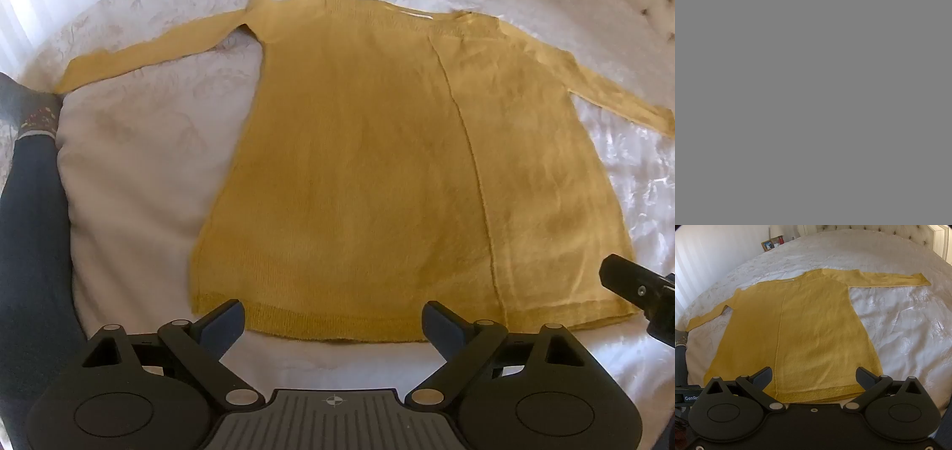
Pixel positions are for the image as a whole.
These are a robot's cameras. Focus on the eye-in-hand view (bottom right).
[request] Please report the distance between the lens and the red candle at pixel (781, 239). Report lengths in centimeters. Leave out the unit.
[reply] 117.9
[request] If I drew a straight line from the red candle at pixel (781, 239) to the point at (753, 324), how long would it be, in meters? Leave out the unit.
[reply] 1.495
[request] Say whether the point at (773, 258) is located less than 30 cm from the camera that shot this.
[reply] no
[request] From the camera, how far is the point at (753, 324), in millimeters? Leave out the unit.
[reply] 311
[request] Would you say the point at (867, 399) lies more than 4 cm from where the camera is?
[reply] yes
